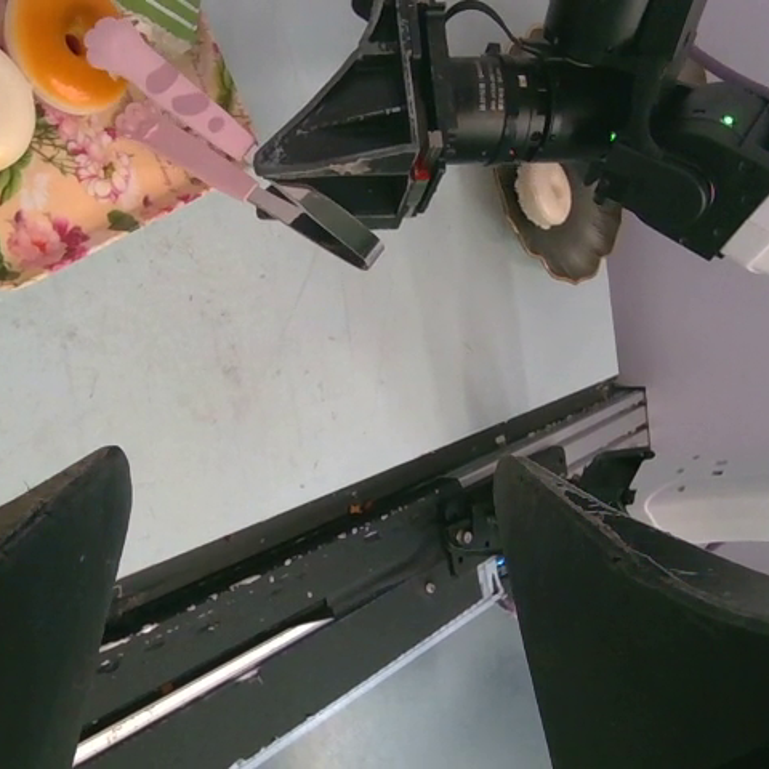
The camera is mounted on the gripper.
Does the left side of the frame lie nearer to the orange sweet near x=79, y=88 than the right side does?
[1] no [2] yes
[2]
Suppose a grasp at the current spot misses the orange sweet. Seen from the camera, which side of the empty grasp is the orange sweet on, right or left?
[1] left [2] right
[1]
